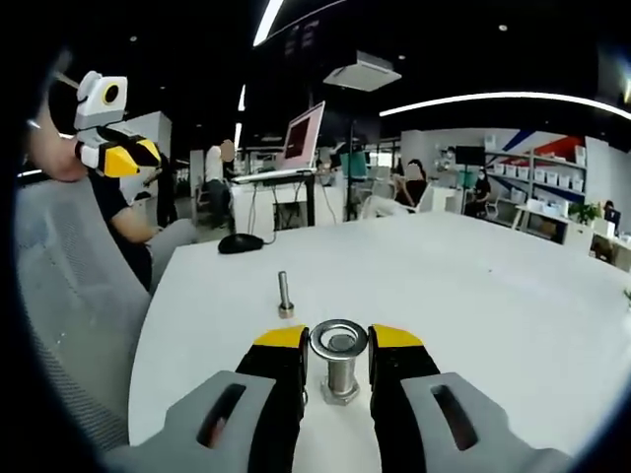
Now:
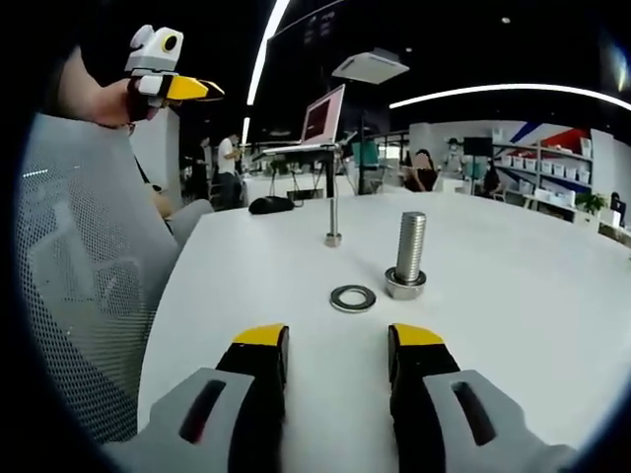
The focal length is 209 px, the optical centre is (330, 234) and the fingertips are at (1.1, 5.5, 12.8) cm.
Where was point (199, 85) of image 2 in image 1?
[128, 162]
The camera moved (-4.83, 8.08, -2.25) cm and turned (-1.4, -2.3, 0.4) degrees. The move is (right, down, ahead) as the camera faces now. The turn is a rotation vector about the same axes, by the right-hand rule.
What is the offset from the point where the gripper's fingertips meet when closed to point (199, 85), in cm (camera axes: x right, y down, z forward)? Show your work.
Same point in image 1: (128, 162)
Lens distortion: too large to triangulate
Depth: about 13.6 cm
Right of the camera: about -13.2 cm
Down from the camera: about -15.0 cm
Offset = (right, down, depth) - fingertips = (-13.2, -15.0, 13.6) - (1.1, 5.5, 12.8) = (-14.3, -20.5, 0.8) cm
Would the fingertips close on that exact spot? no
